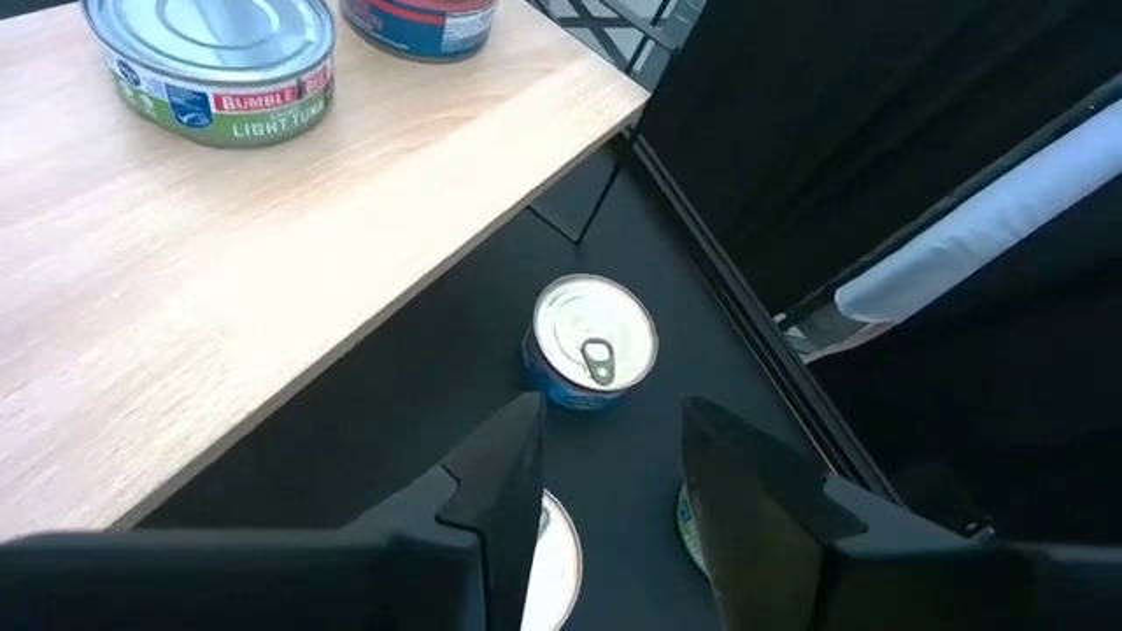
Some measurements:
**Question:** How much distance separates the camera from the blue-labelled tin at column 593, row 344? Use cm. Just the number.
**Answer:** 36.5

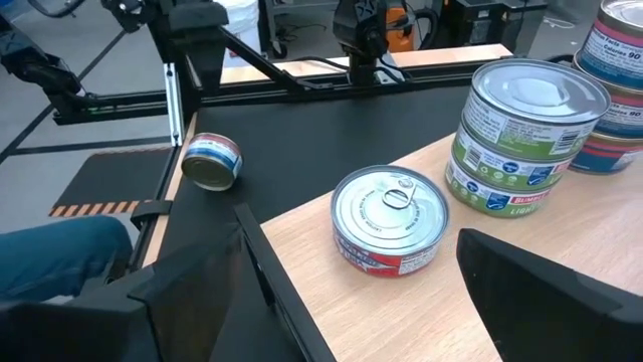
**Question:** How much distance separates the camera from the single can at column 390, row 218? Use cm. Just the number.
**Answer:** 23.5

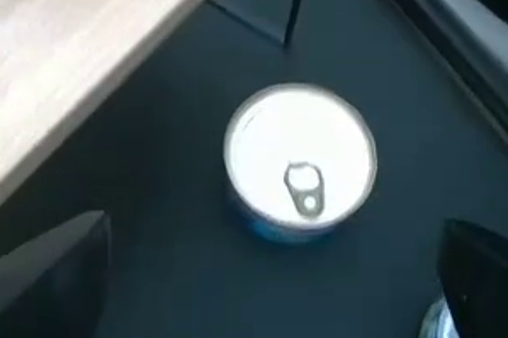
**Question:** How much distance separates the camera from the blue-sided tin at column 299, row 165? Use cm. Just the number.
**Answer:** 30.5

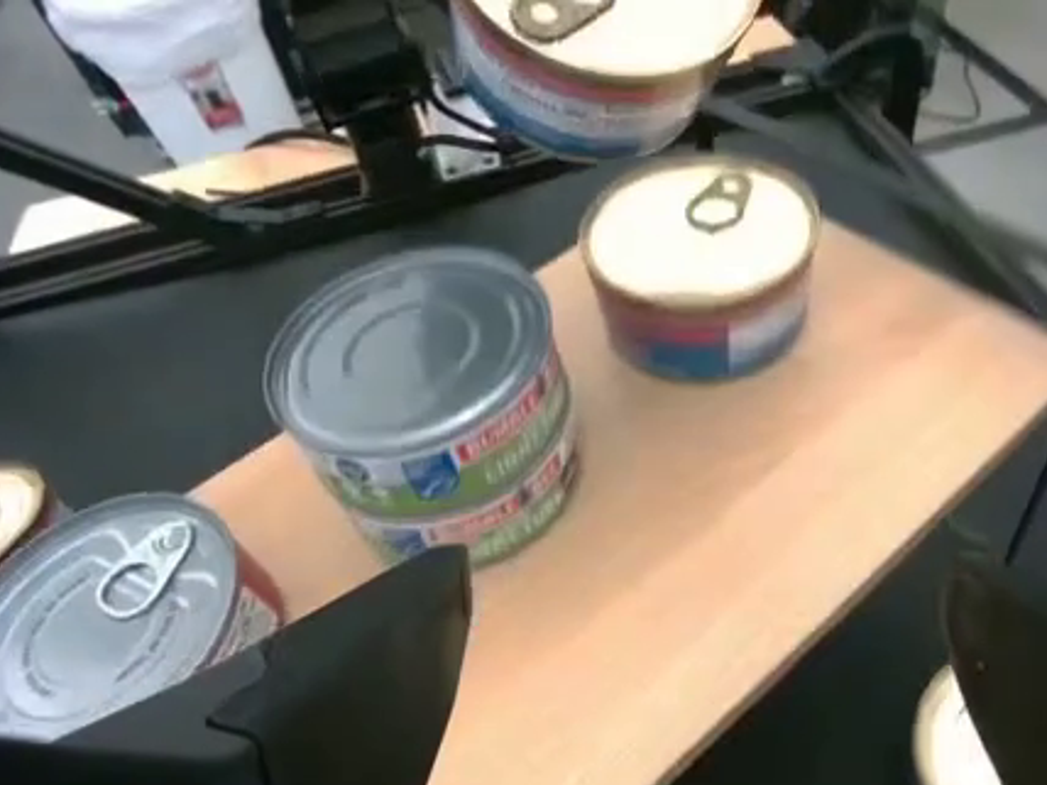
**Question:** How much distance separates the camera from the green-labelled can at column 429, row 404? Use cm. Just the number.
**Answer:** 21.3

